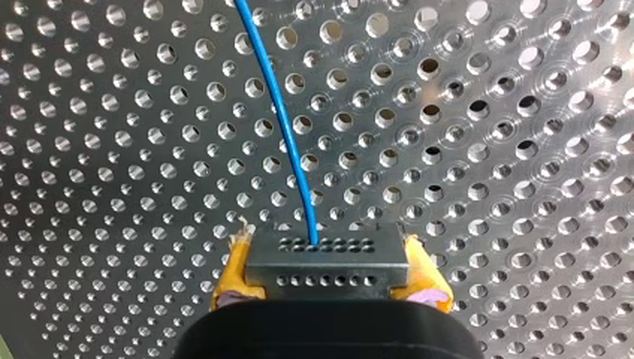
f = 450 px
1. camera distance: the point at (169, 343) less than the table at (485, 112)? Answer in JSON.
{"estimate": false}
